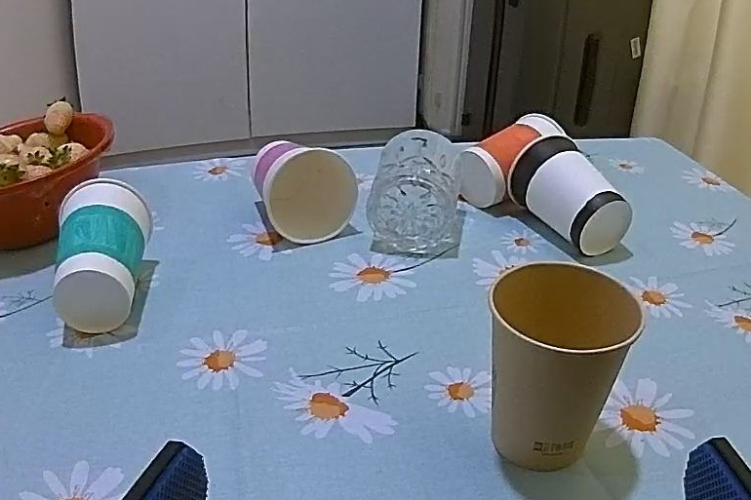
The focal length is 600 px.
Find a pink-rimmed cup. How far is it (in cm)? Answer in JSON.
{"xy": [304, 192], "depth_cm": 44.7}
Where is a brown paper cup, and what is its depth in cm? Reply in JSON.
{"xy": [561, 360], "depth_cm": 24.1}
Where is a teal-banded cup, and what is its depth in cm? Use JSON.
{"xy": [100, 253], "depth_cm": 33.2}
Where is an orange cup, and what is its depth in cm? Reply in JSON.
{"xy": [505, 159], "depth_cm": 51.1}
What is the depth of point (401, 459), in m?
0.29
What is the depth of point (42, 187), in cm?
38.4
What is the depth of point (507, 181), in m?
0.52
